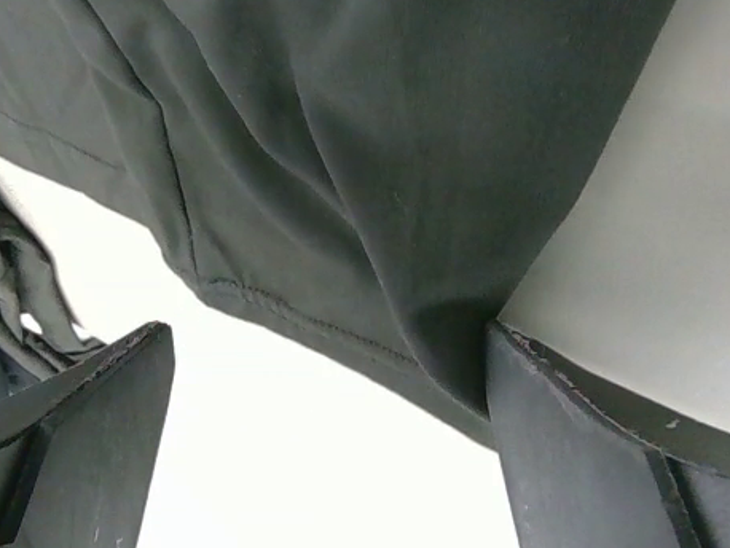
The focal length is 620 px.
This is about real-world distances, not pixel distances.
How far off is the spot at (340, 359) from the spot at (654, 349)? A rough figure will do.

9 cm

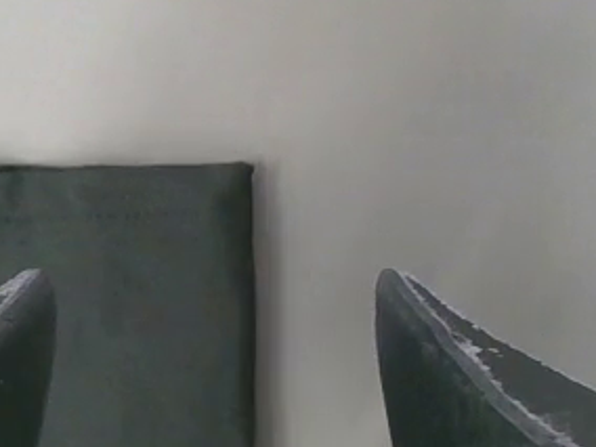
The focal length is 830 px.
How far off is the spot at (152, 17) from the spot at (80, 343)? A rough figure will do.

9 cm

